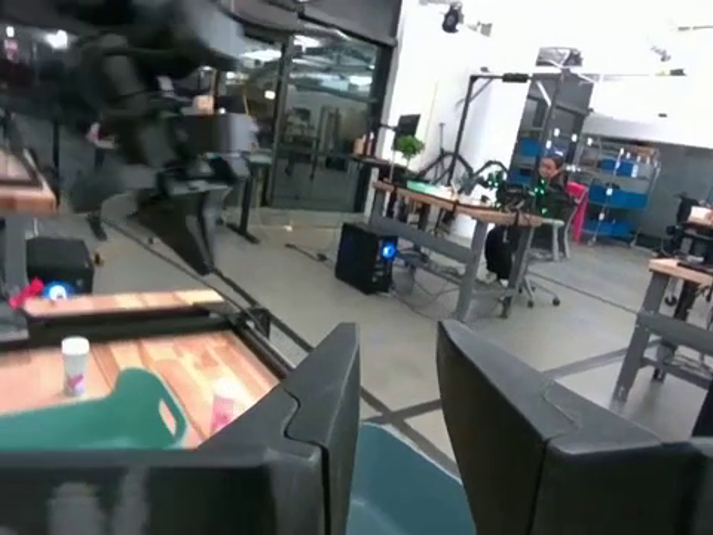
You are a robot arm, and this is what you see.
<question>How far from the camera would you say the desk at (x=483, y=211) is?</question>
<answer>The desk at (x=483, y=211) lies at roughly 3.15 m from the camera.</answer>
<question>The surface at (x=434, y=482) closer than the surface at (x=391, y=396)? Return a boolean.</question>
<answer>true</answer>
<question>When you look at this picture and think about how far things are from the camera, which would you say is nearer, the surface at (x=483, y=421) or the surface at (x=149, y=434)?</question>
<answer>Of the two, the surface at (x=483, y=421) and the surface at (x=149, y=434), the one nearest the camera is the surface at (x=483, y=421).</answer>
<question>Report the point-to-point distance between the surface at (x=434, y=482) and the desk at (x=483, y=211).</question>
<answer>The 3D distance between the surface at (x=434, y=482) and the desk at (x=483, y=211) comes to 2.89 m.</answer>
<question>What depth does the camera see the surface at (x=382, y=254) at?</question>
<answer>The range from the camera to the surface at (x=382, y=254) is 3.52 m.</answer>
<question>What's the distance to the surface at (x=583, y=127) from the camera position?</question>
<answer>The surface at (x=583, y=127) sits 5.15 m from the camera.</answer>
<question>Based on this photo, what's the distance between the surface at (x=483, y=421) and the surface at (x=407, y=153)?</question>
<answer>As the crow flies, the surface at (x=483, y=421) to the surface at (x=407, y=153) is 3.80 m.</answer>
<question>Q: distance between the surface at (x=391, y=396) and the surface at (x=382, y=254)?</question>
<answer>The surface at (x=382, y=254) lies at a distance from the surface at (x=391, y=396) of about 1.46 m.</answer>
